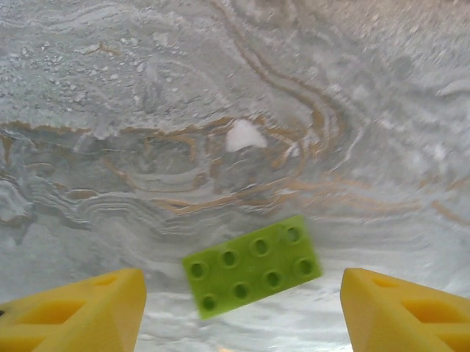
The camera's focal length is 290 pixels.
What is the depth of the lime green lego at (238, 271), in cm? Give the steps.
Actual size ≈ 6.1 cm
Opposite edges: (192, 289), (311, 245)
Size in pixels = sqrt((311 - 192)^2 + (289 - 245)^2) = 127 px
Distance from the camera = focal length * actual size / size in pixels = 290 * 6.1 / 127 = 13.9 cm
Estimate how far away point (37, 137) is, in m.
0.161
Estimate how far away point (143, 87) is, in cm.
16.3
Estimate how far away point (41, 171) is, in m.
0.158
